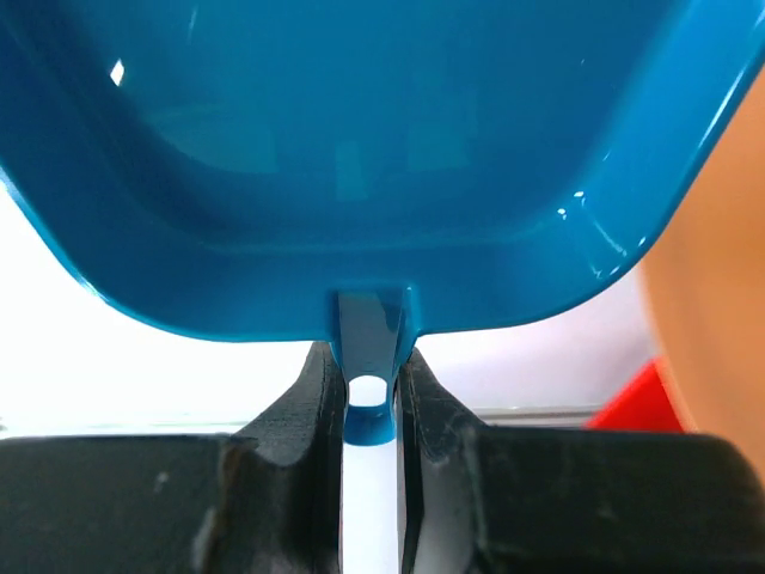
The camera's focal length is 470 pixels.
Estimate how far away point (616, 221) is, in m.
0.10
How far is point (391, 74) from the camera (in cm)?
9.1
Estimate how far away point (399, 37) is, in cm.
8.6
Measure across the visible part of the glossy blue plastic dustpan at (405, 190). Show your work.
Physical span: about 11.5 cm
Edge pixels: (12, 190), (684, 190)
Span in pixels = 684 - 12 = 672 px
